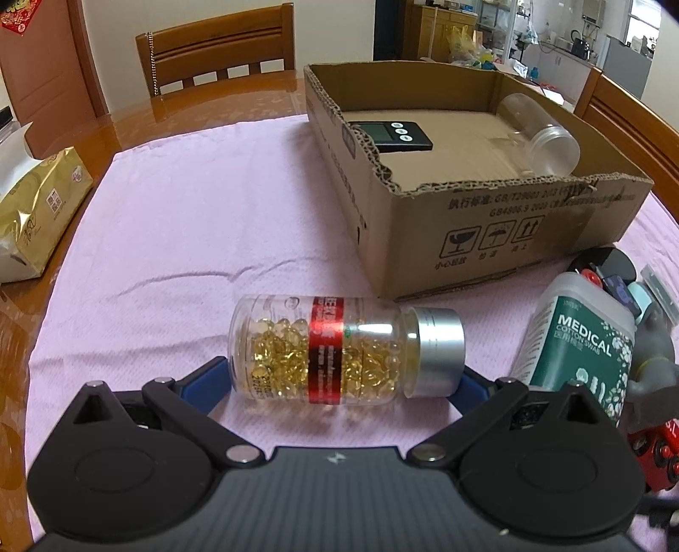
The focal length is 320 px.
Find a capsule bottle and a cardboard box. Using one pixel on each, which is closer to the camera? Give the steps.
Capsule bottle: pixel (340, 348), depth ≈ 10.9 cm
Cardboard box: pixel (501, 220), depth ≈ 13.7 cm
Comparison: 10.9 < 13.7
Closer: capsule bottle
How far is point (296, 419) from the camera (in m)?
0.135
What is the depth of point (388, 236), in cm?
13.1
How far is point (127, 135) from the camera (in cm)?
33.4
